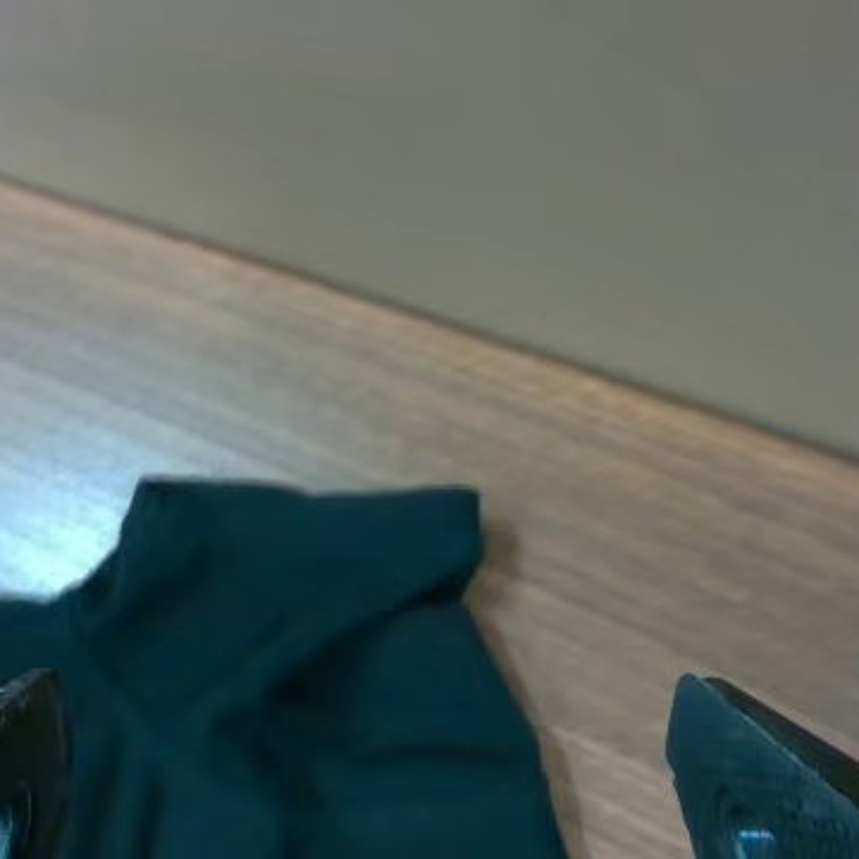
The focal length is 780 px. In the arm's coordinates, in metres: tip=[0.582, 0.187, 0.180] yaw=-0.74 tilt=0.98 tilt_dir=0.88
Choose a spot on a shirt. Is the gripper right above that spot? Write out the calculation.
Shirt: at (275, 597)
Going straight down, the gripper lands at: (432, 828)
Offset right in the image ≈ -0.057 m
Offset up in the image ≈ 0.077 m
Image right, in the arm's axes = (cos(yaw), sin(yaw)) = (cos(-0.74), sin(-0.74)) = (0.738, -0.674)
Image up, in the arm's axes = (-sin(yaw), cos(yaw)) = (0.674, 0.738)
Move = offset right * image right + offset up * image up = -0.057 * (0.738, -0.674) + 0.077 * (0.674, 0.738) = (0.010, 0.095) m
Target = tip + move = (0.582, 0.187) + (0.010, 0.095) = (0.592, 0.282) m
Distance to move = sqrt(0.010^2 + 0.095^2) = 0.096 m
Lined up (within 0.02 m)? 0.096 >= 0.02, so no
